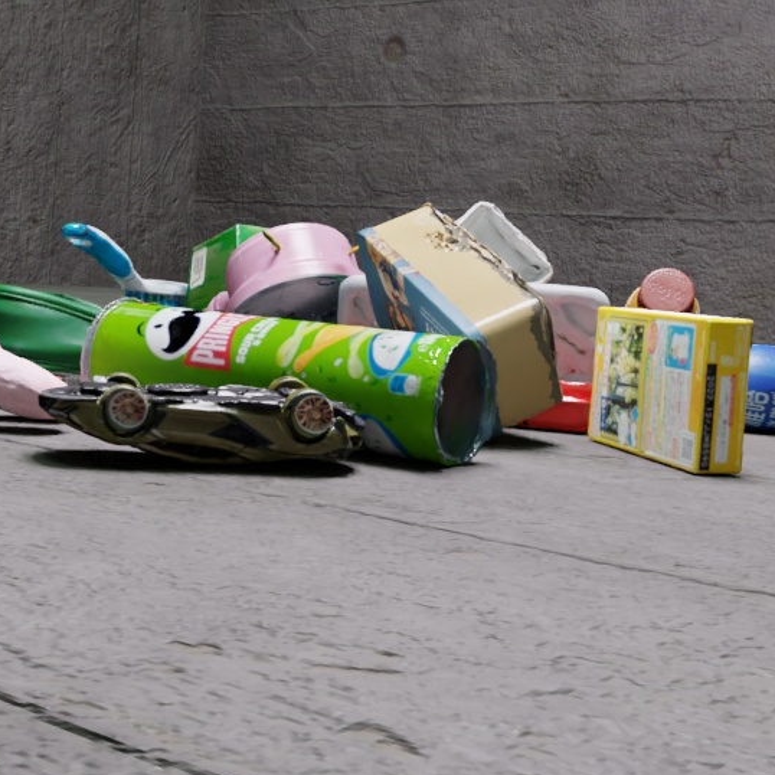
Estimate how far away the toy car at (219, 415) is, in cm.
64.5
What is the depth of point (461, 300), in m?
0.81
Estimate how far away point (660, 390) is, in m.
0.77
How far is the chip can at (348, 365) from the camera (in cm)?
74.2
